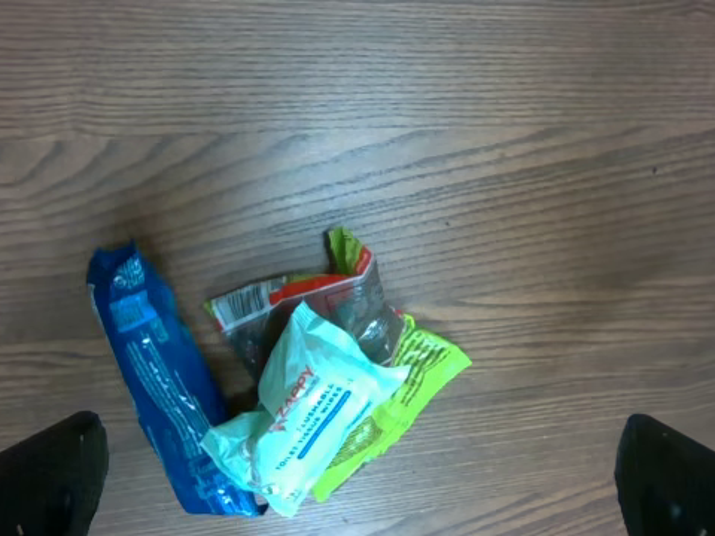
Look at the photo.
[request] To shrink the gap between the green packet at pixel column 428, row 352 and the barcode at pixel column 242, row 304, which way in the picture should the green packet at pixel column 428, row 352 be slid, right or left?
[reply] left
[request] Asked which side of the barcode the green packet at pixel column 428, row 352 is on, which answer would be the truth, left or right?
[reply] right
